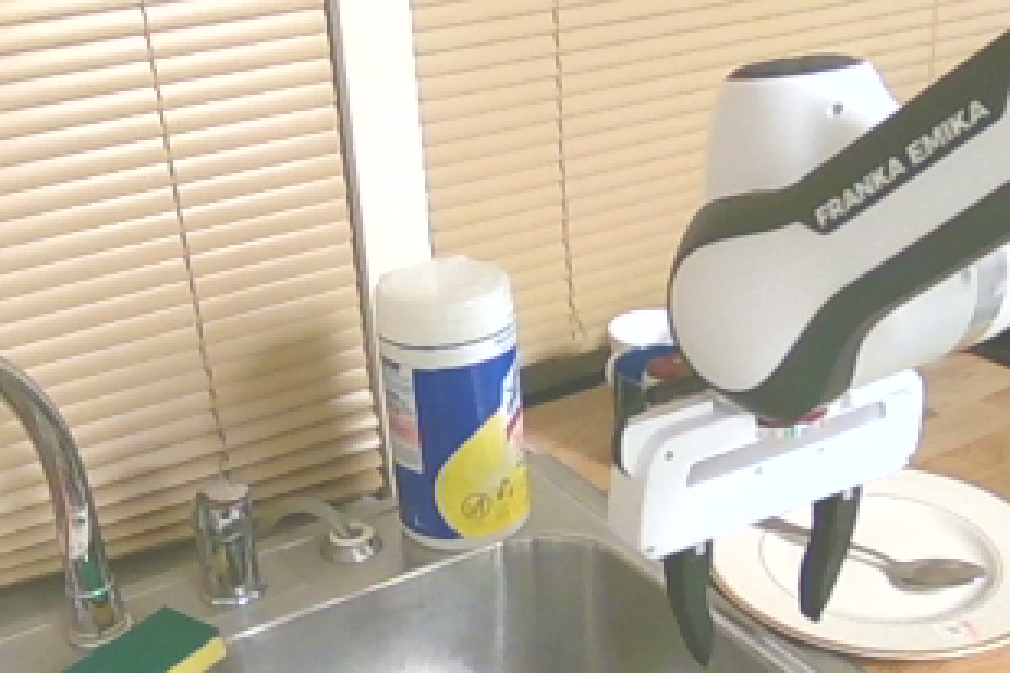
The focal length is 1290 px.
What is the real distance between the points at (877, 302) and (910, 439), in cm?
29.3
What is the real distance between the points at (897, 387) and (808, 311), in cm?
23.9
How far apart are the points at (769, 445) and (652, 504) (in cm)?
8.0
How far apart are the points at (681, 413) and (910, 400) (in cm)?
15.0
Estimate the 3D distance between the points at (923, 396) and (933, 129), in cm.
31.9
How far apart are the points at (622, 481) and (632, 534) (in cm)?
2.9
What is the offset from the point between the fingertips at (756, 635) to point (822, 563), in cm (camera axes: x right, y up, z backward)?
3.8, 4.5, 0.8
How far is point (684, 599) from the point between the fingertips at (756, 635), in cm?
7.1
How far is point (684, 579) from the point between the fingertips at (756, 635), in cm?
8.4
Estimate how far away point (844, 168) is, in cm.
49.0
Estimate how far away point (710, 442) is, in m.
0.688
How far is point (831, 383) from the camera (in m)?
0.532
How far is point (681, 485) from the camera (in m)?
0.690
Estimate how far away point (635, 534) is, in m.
0.692
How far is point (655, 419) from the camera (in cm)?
68.3
